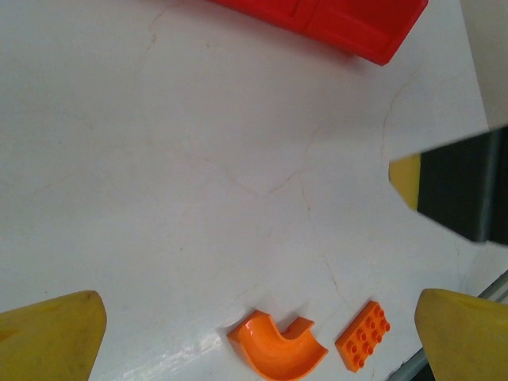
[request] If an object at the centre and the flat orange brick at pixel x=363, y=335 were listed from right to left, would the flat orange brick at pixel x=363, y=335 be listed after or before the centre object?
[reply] Before.
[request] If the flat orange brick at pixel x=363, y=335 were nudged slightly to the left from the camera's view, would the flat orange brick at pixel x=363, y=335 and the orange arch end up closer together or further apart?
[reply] Closer together.
